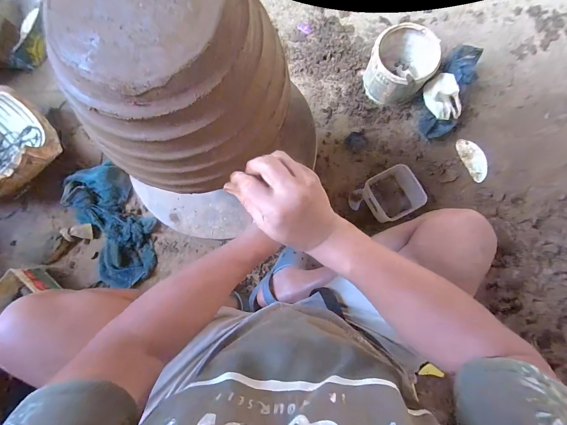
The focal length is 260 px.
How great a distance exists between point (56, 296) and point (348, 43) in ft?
3.252

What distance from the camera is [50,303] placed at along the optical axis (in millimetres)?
405

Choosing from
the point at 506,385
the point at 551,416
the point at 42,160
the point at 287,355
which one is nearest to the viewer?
the point at 551,416

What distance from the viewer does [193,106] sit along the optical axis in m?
0.256

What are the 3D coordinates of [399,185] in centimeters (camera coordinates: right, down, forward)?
(33.0, -7.6, 75.4)

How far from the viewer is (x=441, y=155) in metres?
0.799

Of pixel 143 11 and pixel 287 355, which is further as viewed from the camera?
pixel 287 355

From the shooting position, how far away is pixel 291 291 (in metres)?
0.603

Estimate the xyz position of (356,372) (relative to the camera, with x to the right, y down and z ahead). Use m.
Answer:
(0.081, 0.177, 0.293)

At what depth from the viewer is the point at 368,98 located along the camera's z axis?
839mm

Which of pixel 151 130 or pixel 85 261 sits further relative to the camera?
pixel 85 261

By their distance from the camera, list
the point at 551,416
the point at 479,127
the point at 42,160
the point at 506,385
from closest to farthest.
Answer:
the point at 551,416
the point at 506,385
the point at 42,160
the point at 479,127

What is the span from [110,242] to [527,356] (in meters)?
0.886

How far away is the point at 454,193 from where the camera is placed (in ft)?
2.511

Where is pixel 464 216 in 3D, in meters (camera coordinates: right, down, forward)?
(0.324, 0.006, 0.474)

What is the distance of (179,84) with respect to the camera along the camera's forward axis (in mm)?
240

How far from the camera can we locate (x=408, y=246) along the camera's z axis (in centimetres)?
52.2

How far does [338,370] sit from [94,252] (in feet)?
2.685

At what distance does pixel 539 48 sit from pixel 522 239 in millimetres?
642

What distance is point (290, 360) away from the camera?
31.6 centimetres

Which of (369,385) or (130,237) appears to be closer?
(369,385)

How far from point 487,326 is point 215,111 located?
1.232 feet

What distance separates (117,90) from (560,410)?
44.9cm
